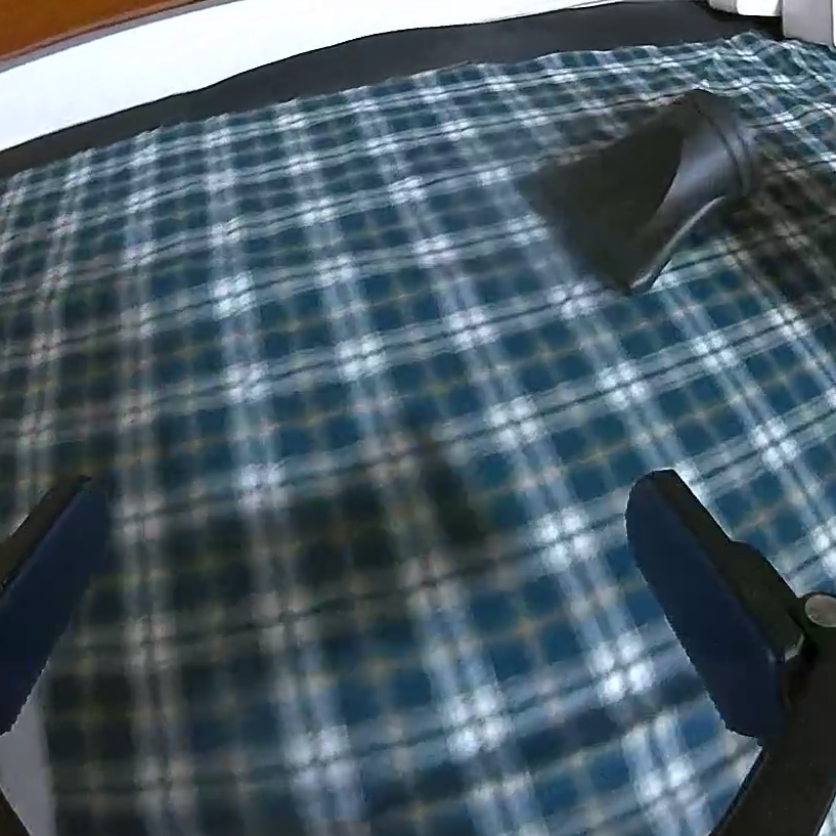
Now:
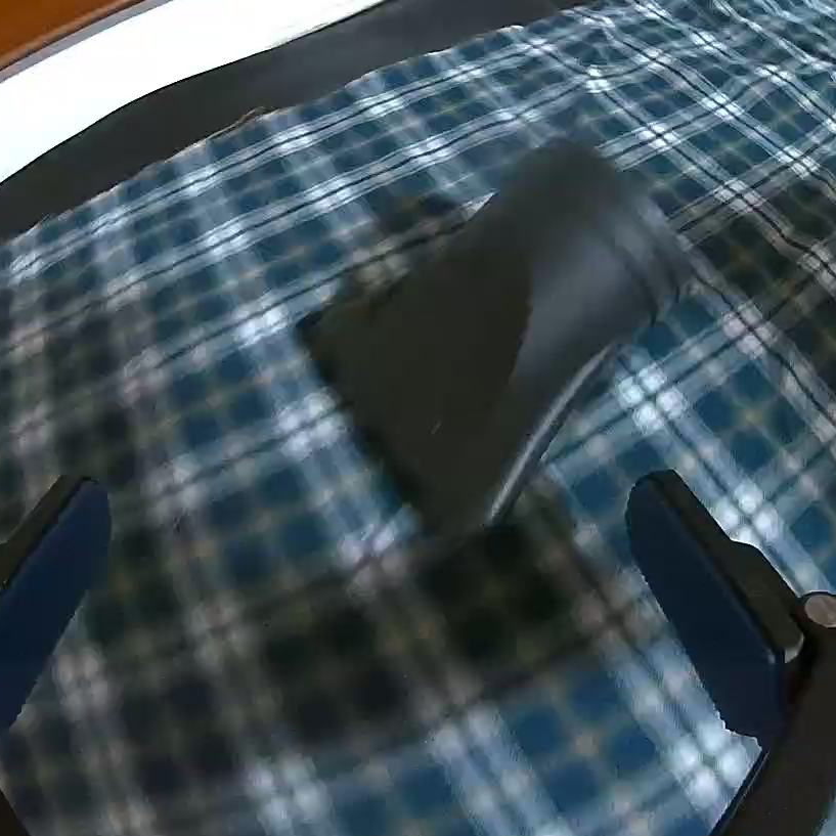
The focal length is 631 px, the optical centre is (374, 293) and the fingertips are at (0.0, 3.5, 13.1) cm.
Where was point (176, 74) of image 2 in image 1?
[382, 29]
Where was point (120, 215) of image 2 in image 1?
[371, 103]
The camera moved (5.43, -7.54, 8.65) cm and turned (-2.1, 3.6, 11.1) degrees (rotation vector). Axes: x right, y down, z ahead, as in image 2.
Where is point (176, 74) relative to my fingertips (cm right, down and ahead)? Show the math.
Same point in image 1: (382, 29)
Lens distortion: too large to triangulate
Depth by eye ≈ 26.2 cm
Right of the camera ≈ -8.9 cm
Down from the camera ≈ -9.9 cm
From the fingertips = (right, down, depth) − fingertips = (-8.9, -9.9, 26.2) − (0.0, 3.5, 13.1) = (-8.9, -13.4, 13.1) cm
Between the fingers? no
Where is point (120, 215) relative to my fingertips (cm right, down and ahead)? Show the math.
Same point in image 1: (371, 103)
Lens distortion: too large to triangulate
Depth by eye ≈ 22.3 cm
Right of the camera ≈ -9.6 cm
Down from the camera ≈ -2.9 cm
From the fingertips = (right, down, depth) − fingertips = (-9.6, -2.9, 22.3) − (0.0, 3.5, 13.1) = (-9.6, -6.4, 9.2) cm
Between the fingers? no
